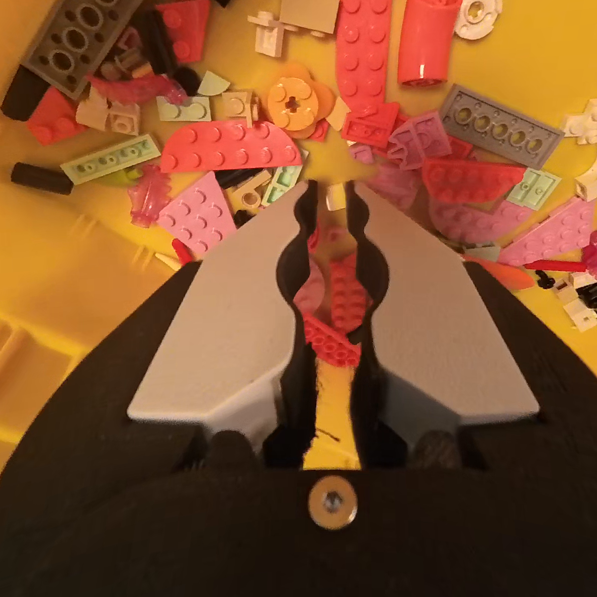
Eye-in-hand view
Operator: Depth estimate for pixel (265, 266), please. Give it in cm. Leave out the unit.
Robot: 9.5
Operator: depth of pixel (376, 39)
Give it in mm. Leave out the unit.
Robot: 109
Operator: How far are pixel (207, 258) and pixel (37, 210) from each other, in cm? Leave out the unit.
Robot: 8.2
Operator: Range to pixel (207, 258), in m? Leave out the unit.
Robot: 0.099
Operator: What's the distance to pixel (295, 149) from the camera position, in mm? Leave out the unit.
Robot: 128
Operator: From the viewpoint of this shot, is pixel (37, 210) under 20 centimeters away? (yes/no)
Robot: yes
